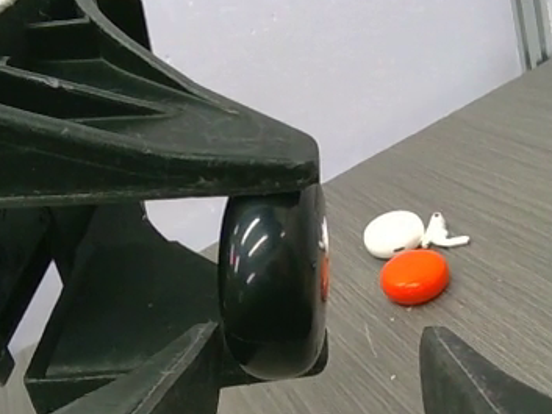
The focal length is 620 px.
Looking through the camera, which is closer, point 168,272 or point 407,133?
point 168,272

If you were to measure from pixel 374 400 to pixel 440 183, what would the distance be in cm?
25.4

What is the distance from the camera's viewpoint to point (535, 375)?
0.330 metres

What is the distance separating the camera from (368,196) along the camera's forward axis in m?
0.586

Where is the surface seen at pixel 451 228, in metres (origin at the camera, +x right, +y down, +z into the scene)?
(0.141, 0.018, 0.486)

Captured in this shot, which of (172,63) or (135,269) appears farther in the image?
(172,63)

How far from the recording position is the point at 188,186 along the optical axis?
121 mm

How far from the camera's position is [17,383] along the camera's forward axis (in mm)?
536

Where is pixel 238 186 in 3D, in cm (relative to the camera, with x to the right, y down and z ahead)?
(-0.7, -0.4, 12.1)

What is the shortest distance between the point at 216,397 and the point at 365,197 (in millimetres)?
454

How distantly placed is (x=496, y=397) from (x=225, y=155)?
0.215 ft

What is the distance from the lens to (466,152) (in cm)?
58.7

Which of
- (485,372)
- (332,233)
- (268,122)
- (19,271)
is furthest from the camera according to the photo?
(332,233)

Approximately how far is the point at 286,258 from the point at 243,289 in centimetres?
1.0

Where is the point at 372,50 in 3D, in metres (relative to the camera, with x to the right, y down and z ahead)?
(0.108, -0.171, 0.687)

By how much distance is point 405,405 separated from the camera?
0.349 m

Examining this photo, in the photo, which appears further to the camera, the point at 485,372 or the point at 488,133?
the point at 488,133

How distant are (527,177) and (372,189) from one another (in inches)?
5.75

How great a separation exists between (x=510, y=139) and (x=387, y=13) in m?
0.206

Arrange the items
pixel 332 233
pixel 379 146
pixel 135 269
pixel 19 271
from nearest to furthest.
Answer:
pixel 19 271 < pixel 135 269 < pixel 332 233 < pixel 379 146

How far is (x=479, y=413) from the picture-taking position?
88 mm

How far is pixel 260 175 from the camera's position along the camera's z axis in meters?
0.120

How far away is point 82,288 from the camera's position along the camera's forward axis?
183 mm
